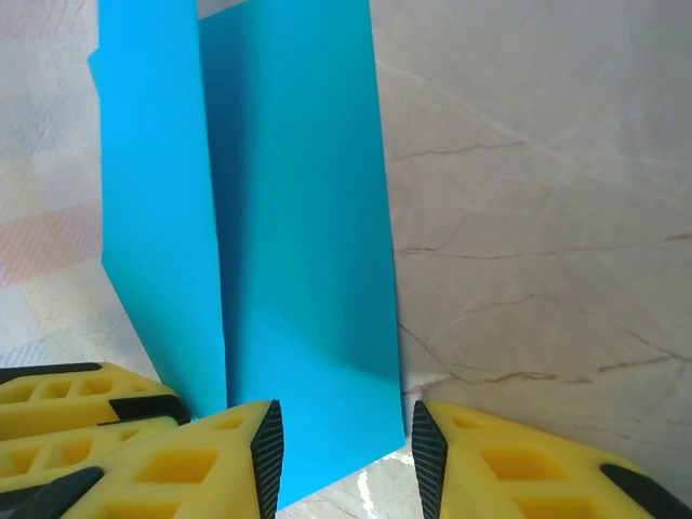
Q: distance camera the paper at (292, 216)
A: Approximately 93 millimetres
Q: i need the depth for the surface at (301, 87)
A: Approximately 80 millimetres
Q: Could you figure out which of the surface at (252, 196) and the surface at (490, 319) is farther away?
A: The surface at (252, 196)
